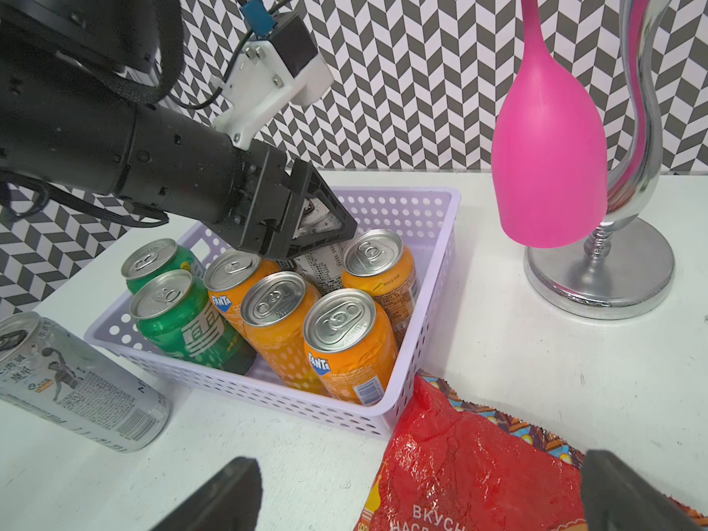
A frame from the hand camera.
<question>In this image, is the slim silver aluminium can seen at (325, 267) less than 420 mm from the tips of the fingers?</question>
<answer>Yes.</answer>
<question>How far past the fingertips, in the pointing direction, is the pale-lilac perforated plastic basket seen at (258, 390) (mm)? A rough figure will do.</question>
<answer>142 mm.</answer>
<question>Please say whether the pale-lilac perforated plastic basket seen at (258, 390) lies to the right of the robot's hand.</question>
<answer>No.</answer>
